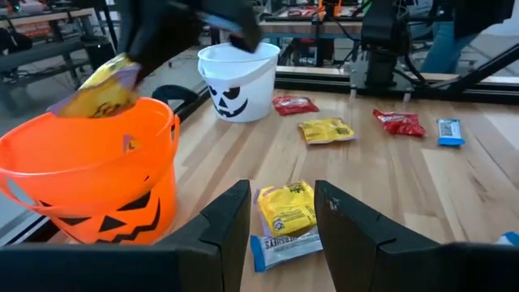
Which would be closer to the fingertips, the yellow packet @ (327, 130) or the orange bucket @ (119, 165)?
The orange bucket.
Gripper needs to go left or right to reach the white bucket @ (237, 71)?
Left.
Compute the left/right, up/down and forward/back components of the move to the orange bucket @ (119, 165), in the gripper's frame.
119 mm left, 26 mm down, 87 mm forward.
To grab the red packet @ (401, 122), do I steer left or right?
Right.
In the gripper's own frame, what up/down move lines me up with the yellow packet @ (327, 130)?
65 mm down.
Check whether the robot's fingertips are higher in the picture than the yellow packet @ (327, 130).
No.
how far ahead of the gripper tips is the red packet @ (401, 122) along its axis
Roughly 326 mm.
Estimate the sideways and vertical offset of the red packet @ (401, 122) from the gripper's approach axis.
221 mm right, 53 mm down.
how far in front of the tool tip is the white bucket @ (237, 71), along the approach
Roughly 343 mm.
